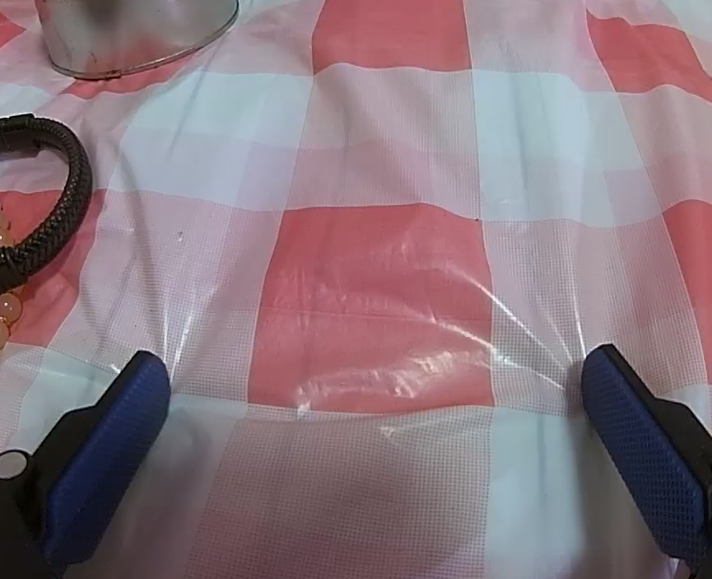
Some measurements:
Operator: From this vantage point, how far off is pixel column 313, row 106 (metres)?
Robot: About 0.15 m
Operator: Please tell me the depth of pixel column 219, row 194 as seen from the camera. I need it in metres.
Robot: About 0.14 m
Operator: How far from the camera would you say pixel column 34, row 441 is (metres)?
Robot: About 0.10 m
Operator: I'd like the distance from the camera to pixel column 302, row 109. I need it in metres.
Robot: About 0.15 m
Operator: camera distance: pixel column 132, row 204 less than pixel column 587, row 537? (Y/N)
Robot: N
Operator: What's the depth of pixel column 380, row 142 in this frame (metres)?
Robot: About 0.14 m
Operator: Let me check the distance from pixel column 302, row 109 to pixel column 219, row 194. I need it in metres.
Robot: About 0.04 m
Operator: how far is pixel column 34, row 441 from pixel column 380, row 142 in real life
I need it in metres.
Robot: About 0.12 m
